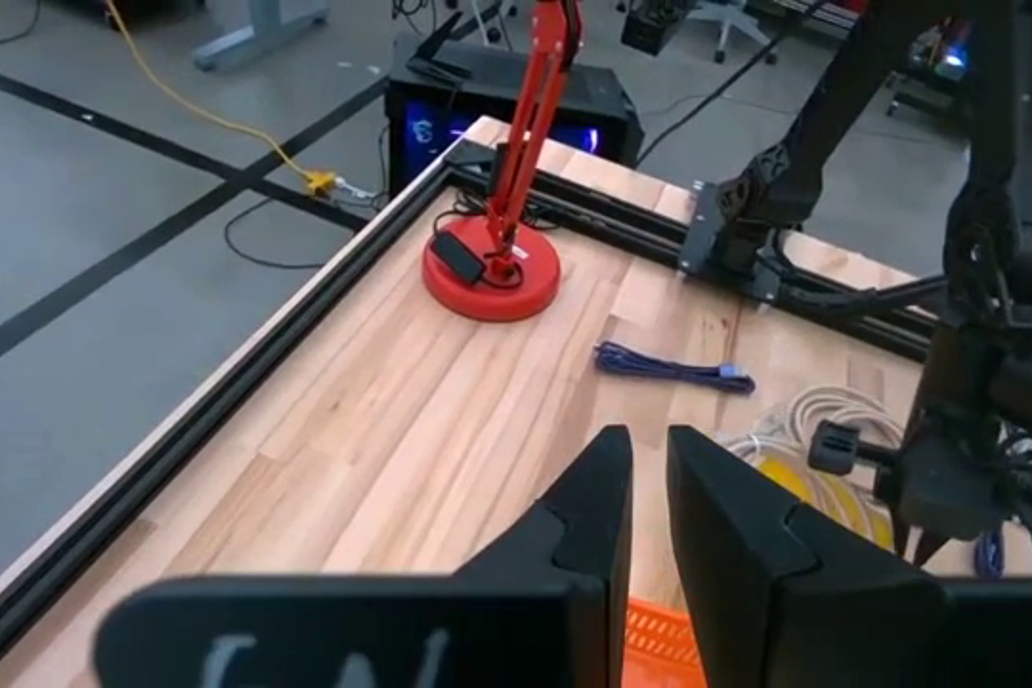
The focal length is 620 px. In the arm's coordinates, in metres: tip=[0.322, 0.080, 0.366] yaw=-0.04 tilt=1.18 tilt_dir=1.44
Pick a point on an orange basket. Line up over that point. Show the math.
Orange basket: pixel (660, 643)
Where the gripper would land: below the image
Error right in the image ≈ 0.112 m
Error up in the image ≈ 0.114 m
Image right, in the arm's axes = (cos(yaw), sin(yaw)) = (cos(-0.04), sin(-0.04)) = (0.999, -0.040)
Image up, in the arm's axes = (-sin(yaw), cos(yaw)) = (0.040, 0.999)
Move = error right * image right + error up * image up = 0.112 * (0.999, -0.040) + 0.114 * (0.040, 0.999) = (0.116, 0.109) m
New position = tip + move = (0.322, 0.080) + (0.116, 0.109) = (0.438, 0.189) m
Length of the move = sqrt(0.116^2 + 0.109^2) = 0.159 m
Lined up to begin with (within 0.02 m)? 0.159 >= 0.02, so no
